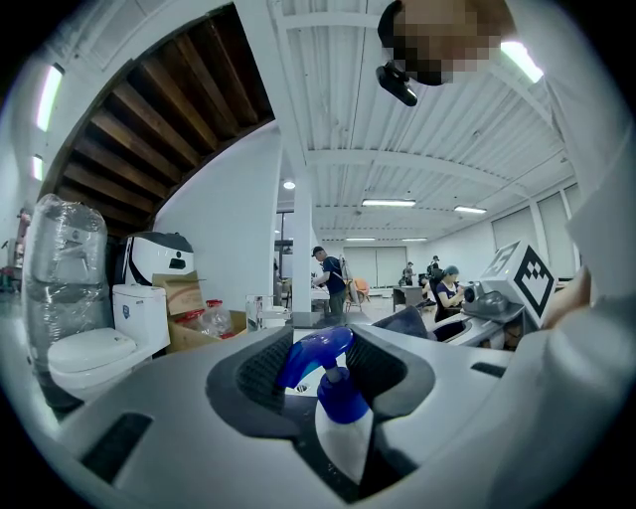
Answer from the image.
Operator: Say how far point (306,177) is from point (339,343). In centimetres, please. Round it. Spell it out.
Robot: Two hundred fifty-four centimetres
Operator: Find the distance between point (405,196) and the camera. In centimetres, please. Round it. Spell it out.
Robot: Three hundred thirteen centimetres
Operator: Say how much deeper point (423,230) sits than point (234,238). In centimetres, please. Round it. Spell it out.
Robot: Two hundred ninety-two centimetres
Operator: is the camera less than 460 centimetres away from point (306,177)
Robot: Yes
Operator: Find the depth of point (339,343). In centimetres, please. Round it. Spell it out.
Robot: Eight centimetres
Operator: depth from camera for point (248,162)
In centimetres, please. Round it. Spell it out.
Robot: One hundred thirty-six centimetres
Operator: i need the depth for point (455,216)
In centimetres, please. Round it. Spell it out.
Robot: Three hundred forty-nine centimetres
